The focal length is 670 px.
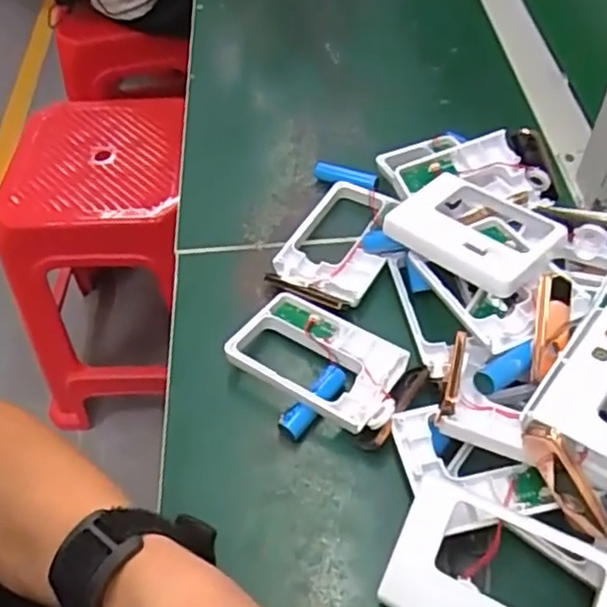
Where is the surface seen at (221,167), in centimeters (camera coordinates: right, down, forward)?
(-6.9, -11.3, 55.1)

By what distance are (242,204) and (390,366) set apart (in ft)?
0.602

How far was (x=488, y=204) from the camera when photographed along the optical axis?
43.9 cm

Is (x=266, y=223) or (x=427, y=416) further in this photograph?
(x=266, y=223)

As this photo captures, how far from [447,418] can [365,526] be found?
0.246 ft

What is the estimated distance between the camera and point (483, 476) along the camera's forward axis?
1.161ft

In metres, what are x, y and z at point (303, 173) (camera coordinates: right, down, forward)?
(-0.001, -0.105, 0.535)

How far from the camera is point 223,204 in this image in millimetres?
516

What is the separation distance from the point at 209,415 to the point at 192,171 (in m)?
0.223

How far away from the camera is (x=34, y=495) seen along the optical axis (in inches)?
11.60

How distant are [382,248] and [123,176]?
1.987 feet

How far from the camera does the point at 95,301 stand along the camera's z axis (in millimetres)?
1382

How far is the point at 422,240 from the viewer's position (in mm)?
411

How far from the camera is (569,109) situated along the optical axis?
809mm

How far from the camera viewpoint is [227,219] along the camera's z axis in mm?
504

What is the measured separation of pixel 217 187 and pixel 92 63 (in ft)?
2.548

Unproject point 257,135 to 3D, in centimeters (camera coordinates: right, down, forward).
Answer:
(-4.1, -15.0, 59.0)

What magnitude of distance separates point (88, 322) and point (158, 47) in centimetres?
58.2

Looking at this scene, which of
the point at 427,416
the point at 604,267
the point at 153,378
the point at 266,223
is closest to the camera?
the point at 427,416

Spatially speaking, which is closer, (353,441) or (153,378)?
(353,441)

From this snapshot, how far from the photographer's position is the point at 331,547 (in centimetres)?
35.6

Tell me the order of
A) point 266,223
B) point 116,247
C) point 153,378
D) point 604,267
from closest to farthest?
point 604,267 < point 266,223 < point 116,247 < point 153,378

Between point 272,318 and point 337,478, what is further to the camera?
point 272,318
